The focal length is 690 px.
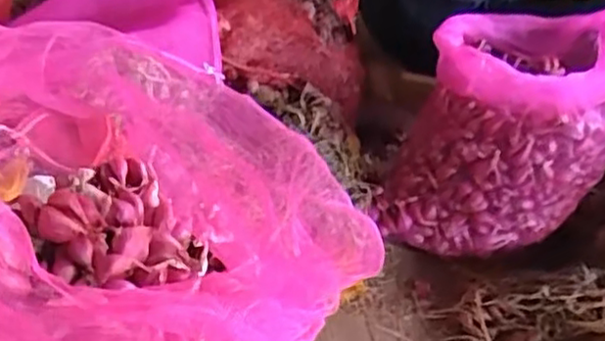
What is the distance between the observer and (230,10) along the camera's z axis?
58.63 inches

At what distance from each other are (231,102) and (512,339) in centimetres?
61.8

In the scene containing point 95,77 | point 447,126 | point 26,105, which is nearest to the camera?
point 26,105

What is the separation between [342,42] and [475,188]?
0.48 meters

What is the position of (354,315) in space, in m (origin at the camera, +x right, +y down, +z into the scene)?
(0.086, 0.243, 1.172)

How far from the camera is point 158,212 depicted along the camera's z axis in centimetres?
55.3

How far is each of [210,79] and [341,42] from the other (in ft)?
1.25

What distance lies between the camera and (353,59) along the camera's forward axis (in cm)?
153.1

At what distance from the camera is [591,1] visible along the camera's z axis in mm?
1473

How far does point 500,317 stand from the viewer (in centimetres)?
118.0

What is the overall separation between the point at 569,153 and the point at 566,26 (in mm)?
291

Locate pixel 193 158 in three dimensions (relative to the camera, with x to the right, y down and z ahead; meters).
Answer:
(-0.177, -0.020, 1.101)

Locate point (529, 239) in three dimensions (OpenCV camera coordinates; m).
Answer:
(0.394, 0.123, 1.280)

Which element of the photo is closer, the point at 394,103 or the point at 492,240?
the point at 492,240

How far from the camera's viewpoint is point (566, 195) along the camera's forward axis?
123.9cm

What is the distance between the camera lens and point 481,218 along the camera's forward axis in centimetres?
124.5

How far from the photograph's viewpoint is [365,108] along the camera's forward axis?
156.3cm

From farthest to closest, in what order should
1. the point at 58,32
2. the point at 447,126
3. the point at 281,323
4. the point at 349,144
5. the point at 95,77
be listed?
1. the point at 349,144
2. the point at 447,126
3. the point at 95,77
4. the point at 58,32
5. the point at 281,323

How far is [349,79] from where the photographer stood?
1.49 metres

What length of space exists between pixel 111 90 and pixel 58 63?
63.9 cm

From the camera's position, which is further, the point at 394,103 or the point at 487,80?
the point at 394,103

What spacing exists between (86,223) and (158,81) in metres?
0.75

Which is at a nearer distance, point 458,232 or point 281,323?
point 281,323
